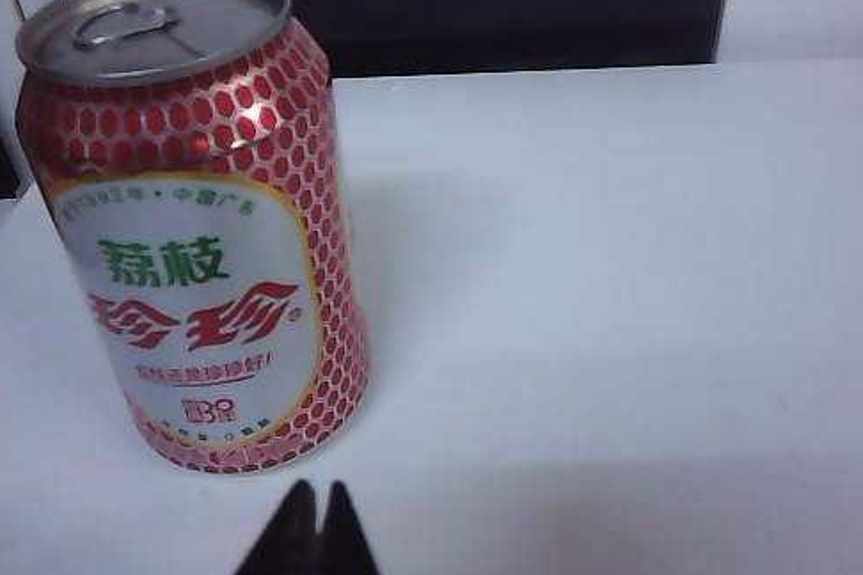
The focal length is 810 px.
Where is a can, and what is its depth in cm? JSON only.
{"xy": [176, 123], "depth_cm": 14.7}
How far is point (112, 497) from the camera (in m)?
0.202
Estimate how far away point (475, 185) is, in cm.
30.0
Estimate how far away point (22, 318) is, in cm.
25.9
